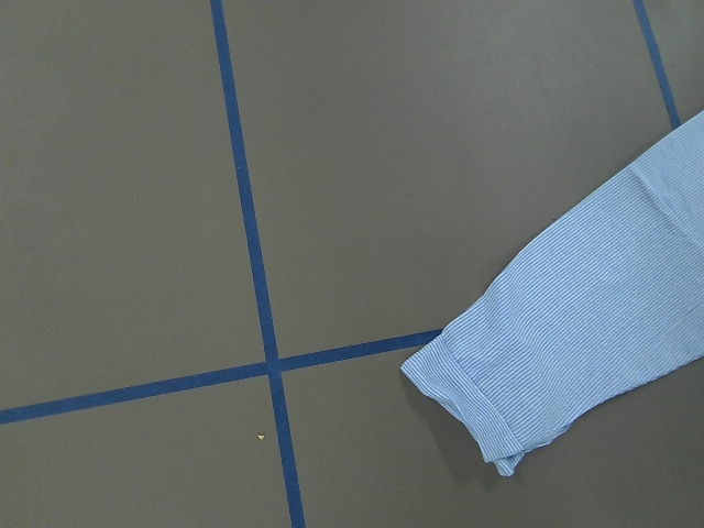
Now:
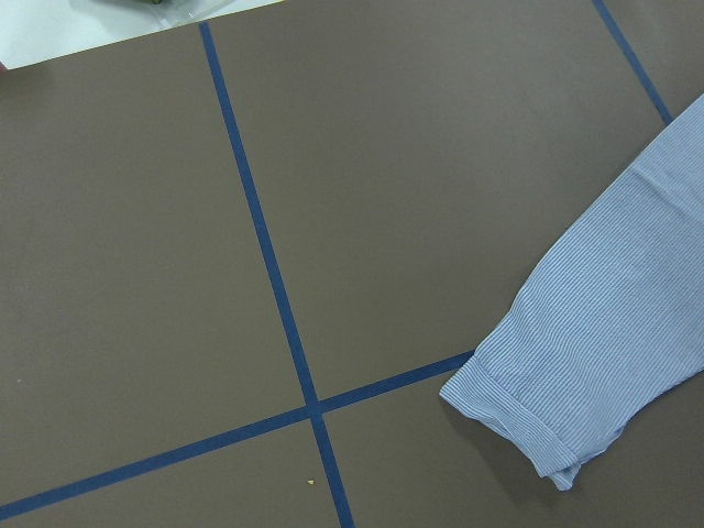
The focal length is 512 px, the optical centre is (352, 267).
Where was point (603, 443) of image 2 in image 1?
[549, 437]
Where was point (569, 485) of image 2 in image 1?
[510, 472]
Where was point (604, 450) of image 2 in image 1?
[549, 442]
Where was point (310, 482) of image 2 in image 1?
[260, 437]
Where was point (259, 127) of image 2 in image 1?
[254, 57]
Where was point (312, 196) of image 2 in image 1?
[302, 144]
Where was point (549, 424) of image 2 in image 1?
[502, 412]
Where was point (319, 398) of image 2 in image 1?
[280, 356]
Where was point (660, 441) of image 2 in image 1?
[602, 441]
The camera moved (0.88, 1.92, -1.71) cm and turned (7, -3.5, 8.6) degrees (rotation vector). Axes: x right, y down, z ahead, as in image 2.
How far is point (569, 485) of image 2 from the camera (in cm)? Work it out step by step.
Match in image 1: (510, 472)
Lens distortion: small
Without the rotation = (510, 472) rotated by (-7, 3.5, -8.6) degrees = (592, 523)
Parallax in y = 523 − 485 = 38 px
Pixels from centre = 523 − 267 = 256 px
Depth = (focal length × move down − pixels from centre × move ahead) ÷ parallax = (512 × 1.92 − 256 × (-1.71)) ÷ 38 = (983.04 − (-437.76)) ÷ 38 = 1420.8 ÷ 38 = 37.4 cm
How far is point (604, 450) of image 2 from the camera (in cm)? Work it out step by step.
Match in image 1: (549, 442)
Lens distortion: small
Without the rotation = (549, 442) rotated by (-7, 3.5, -8.6) degrees = (627, 484)
Parallax in y = 484 − 450 = 34 px
Pixels from centre = 484 − 267 = 217 px
Depth = (focal length × move down − pixels from centre × move ahead) ÷ parallax = (512 × 1.92 − 217 × (-1.71)) ÷ 34 = (983.04 − (-371.07)) ÷ 34 = 1354.11 ÷ 34 = 39.8 cm
